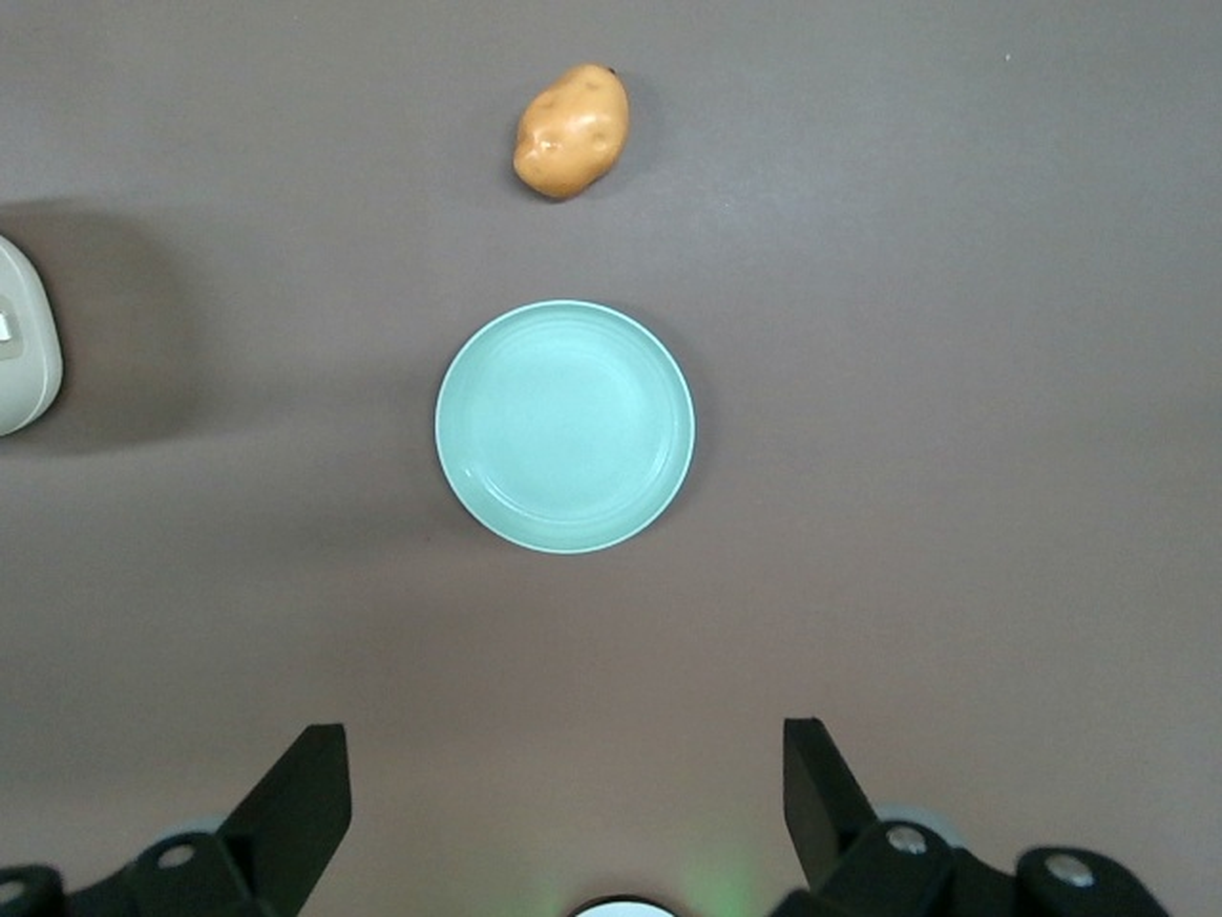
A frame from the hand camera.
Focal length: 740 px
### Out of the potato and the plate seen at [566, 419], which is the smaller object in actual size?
potato

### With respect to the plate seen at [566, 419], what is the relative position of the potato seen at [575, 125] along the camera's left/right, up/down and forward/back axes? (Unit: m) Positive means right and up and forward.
(0.013, 0.190, -0.092)

